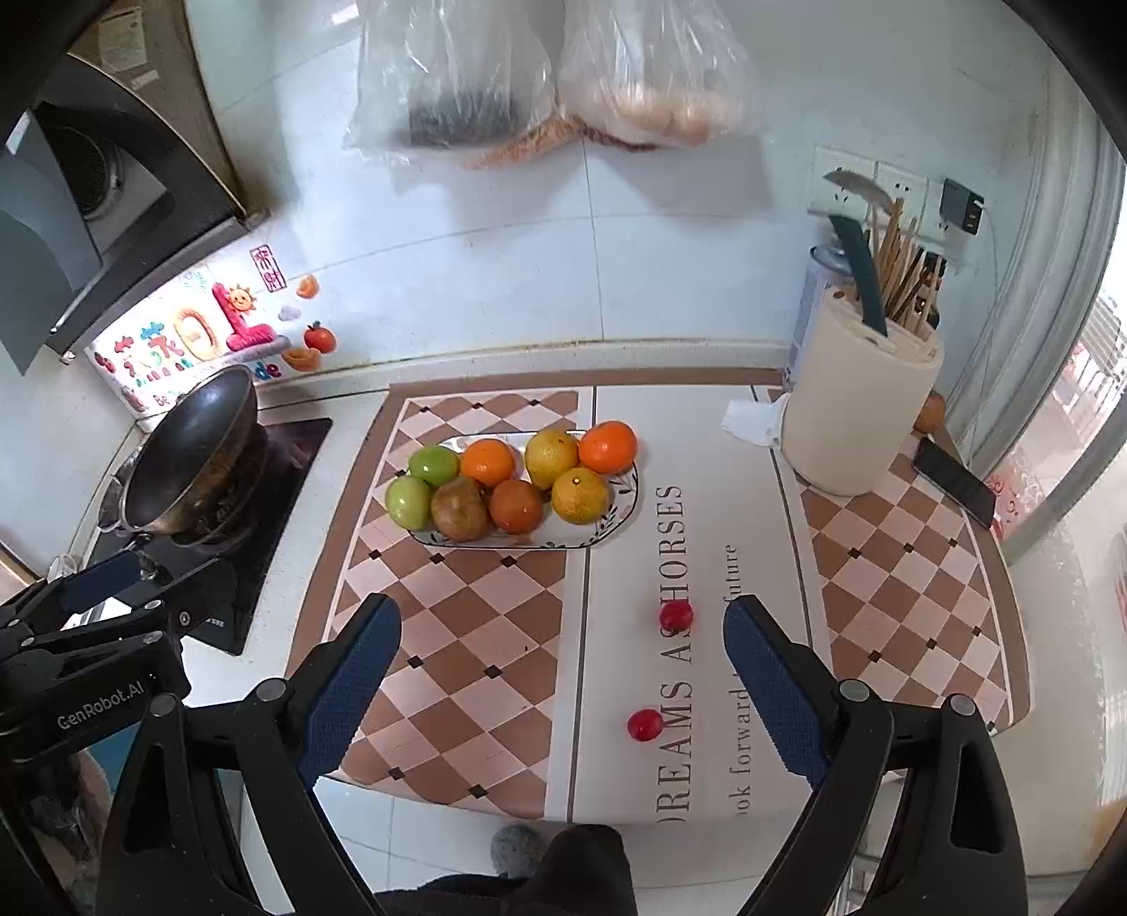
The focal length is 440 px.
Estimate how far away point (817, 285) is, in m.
0.406
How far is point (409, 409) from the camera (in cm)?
62.6
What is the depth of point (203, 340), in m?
0.580
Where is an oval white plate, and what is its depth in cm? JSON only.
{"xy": [620, 522], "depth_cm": 43.2}
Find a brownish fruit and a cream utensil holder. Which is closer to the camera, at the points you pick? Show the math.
Brownish fruit: pixel (460, 509), depth ~ 42.5 cm
Cream utensil holder: pixel (860, 416), depth ~ 35.7 cm
Compare the depths: 35.7 < 42.5
Answer: cream utensil holder
